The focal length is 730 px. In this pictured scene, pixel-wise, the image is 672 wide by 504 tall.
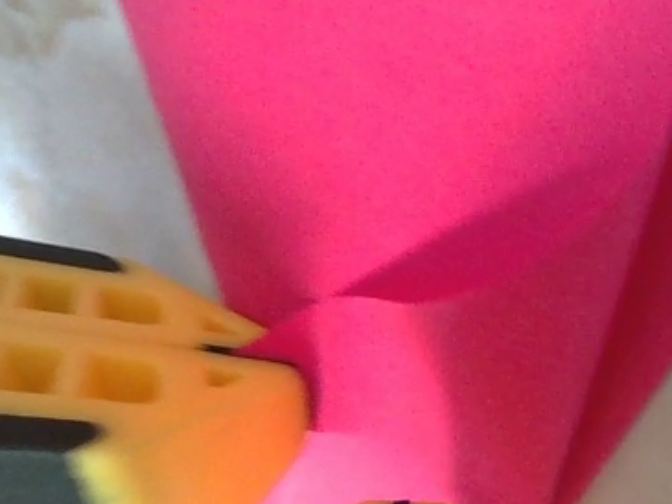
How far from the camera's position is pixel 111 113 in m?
0.15

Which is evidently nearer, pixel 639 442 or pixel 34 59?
pixel 639 442

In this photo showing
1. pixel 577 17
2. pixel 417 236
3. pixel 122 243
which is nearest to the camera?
pixel 577 17

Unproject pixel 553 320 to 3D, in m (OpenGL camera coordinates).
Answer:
(0.025, -0.008, -0.082)

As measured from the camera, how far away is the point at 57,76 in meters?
0.16

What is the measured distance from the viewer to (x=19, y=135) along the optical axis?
0.616 ft

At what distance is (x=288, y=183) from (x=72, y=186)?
0.08 m

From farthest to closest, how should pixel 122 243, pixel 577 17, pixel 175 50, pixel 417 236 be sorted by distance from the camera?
1. pixel 122 243
2. pixel 175 50
3. pixel 417 236
4. pixel 577 17

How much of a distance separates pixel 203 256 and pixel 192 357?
0.03 m

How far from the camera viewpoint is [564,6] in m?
0.07

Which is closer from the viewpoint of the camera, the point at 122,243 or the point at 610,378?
the point at 610,378

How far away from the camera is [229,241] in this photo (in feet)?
0.42

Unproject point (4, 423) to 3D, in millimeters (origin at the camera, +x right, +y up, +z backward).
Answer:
(-38, -20, -87)

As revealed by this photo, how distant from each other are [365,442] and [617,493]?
42 mm

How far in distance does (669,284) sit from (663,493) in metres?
0.03

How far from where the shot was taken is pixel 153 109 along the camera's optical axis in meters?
0.14

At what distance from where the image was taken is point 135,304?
0.12 m

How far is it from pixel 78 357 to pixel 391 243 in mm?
46

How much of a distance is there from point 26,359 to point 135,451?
2.4 centimetres

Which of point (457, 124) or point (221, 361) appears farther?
point (221, 361)

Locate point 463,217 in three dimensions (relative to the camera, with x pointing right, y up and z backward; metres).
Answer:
(0.016, 0.004, -0.089)

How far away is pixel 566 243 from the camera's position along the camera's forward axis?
0.08m

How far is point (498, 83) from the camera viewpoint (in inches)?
3.18
